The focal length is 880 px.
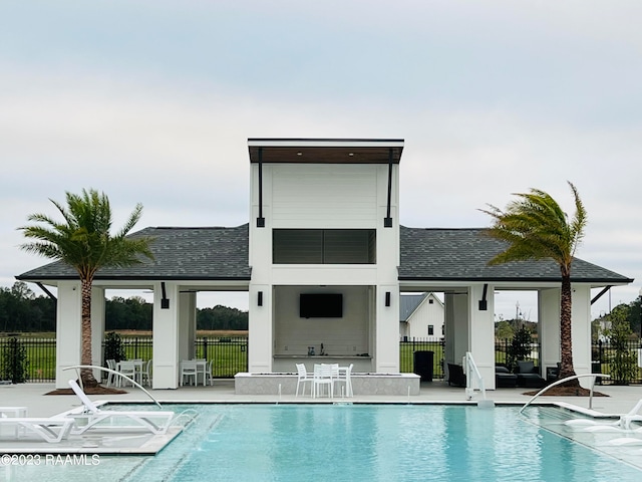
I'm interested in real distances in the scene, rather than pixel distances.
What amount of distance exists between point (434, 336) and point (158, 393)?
52480 millimetres

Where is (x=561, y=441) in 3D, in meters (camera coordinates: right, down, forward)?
(3.96, 3.30, 14.58)

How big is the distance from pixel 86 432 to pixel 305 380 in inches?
286

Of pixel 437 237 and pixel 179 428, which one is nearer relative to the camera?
pixel 179 428

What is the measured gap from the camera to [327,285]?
2522 cm

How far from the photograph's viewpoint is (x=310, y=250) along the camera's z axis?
92.6ft

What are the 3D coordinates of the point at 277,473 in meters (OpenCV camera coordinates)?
(-0.58, 3.07, 11.68)

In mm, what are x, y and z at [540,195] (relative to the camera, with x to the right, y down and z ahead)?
(5661, -1179, 22828)

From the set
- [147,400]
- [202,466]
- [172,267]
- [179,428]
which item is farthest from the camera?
[172,267]

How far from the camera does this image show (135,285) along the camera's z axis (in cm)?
2569

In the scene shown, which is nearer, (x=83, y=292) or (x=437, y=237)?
(x=83, y=292)

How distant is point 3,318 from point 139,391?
2720 centimetres

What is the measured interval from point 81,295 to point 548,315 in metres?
13.7

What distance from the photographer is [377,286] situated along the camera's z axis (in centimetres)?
2403

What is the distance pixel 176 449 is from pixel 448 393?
1109cm

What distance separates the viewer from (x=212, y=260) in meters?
24.5

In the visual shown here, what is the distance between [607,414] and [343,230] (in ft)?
40.1

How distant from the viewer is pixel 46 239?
73.5ft

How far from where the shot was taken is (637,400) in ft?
69.9

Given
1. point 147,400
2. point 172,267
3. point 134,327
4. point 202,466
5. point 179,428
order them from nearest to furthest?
point 202,466, point 179,428, point 147,400, point 172,267, point 134,327

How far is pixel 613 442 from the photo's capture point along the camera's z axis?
14.1 metres

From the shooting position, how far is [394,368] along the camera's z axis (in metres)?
23.8

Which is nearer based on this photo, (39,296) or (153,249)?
(153,249)
